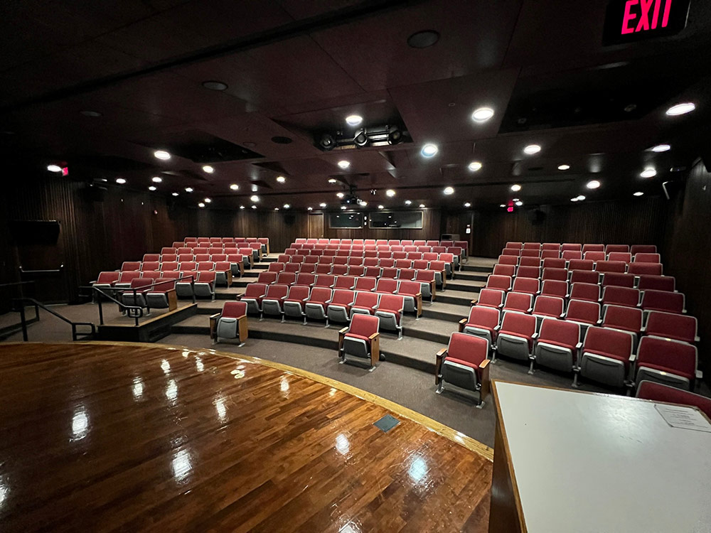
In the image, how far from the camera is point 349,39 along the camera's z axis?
196 centimetres

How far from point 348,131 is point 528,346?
372 centimetres

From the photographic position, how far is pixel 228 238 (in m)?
11.4

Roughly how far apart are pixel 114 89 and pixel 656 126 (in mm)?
5666

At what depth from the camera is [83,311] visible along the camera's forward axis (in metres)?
6.21

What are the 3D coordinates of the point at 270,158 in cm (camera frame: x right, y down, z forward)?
(-146, -185, 501)

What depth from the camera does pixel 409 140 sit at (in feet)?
13.2

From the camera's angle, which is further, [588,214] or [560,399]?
[588,214]

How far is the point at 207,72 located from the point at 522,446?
318 cm

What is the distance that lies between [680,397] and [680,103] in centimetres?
278

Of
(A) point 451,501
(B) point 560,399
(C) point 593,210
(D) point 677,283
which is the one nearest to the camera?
(B) point 560,399

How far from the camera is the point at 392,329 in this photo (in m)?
4.67

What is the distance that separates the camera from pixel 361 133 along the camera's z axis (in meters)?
3.93

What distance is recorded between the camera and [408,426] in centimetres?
259

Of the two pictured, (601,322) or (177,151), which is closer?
(601,322)

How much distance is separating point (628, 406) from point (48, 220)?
997 centimetres

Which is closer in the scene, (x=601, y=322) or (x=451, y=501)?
(x=451, y=501)

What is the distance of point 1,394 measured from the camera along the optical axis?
9.57 feet

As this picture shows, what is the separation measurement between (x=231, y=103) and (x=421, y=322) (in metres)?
4.13

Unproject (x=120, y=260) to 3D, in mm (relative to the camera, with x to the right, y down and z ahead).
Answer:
(-6655, -171, 8258)

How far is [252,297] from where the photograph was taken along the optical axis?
228 inches

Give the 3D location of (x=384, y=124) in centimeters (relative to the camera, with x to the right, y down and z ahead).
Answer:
(39, -194, 398)

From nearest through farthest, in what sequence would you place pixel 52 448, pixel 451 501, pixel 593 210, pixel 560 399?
pixel 560 399 → pixel 451 501 → pixel 52 448 → pixel 593 210
